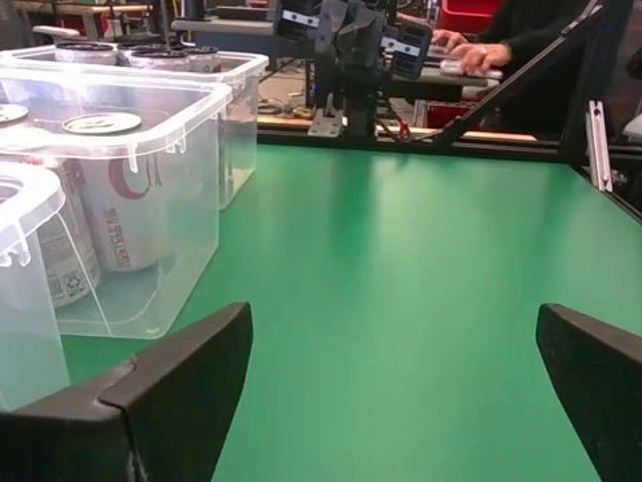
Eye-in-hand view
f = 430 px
From where the picture was taken, the spot at (14, 19) is about two hundred seventy-five centimetres away.
Comparing the spot at (158, 368) with the spot at (550, 435), the object at greater depth is the spot at (550, 435).
The z-distance from the camera to the spot at (173, 449) is seven centimetres.
Ranking the spot at (325, 74) and the spot at (151, 451) by depth, the farther comes out as the spot at (325, 74).
